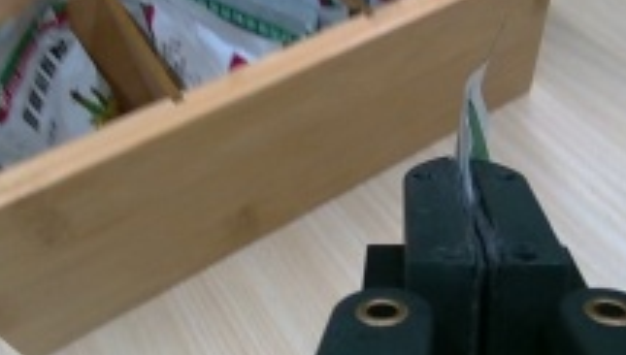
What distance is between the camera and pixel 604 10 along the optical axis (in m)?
0.317

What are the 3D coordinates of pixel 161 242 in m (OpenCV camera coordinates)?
(-0.050, 0.022, 0.224)

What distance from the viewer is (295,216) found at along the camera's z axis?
255mm

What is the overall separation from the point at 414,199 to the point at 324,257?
0.507 ft

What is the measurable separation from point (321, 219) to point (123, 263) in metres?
0.075

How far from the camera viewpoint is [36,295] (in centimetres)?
21.0

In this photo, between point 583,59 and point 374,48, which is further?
point 583,59

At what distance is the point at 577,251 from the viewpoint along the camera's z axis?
233 millimetres

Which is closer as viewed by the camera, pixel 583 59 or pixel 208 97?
pixel 208 97

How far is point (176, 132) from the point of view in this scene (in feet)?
0.637

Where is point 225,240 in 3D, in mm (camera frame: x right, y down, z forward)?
(-31, 23, 241)

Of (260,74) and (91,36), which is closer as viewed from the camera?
(260,74)

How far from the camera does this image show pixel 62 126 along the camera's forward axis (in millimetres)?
231

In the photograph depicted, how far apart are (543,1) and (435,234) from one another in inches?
7.62

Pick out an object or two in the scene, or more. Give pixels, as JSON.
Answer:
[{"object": "tea packet", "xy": [476, 132]}]

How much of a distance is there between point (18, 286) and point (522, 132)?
20.0 centimetres

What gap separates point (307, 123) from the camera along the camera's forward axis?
0.725ft

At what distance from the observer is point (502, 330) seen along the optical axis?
7.7 cm
